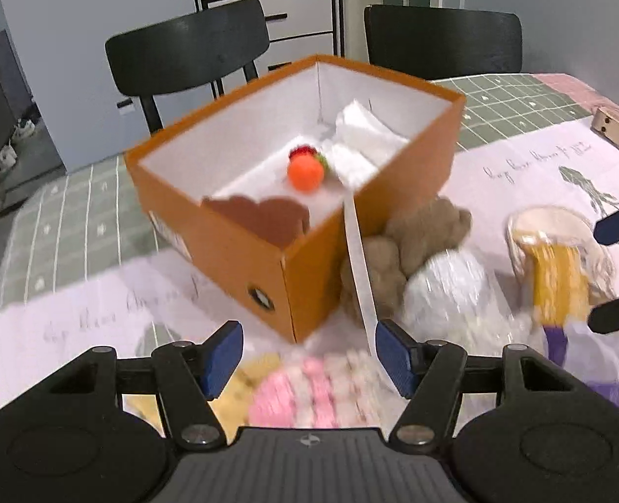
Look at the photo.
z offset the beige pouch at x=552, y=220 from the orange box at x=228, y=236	13.0cm
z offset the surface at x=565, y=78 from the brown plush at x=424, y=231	44.2cm
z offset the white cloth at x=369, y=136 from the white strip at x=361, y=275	15.9cm
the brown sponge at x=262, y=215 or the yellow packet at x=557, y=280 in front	the yellow packet
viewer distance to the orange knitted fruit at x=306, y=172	39.6cm
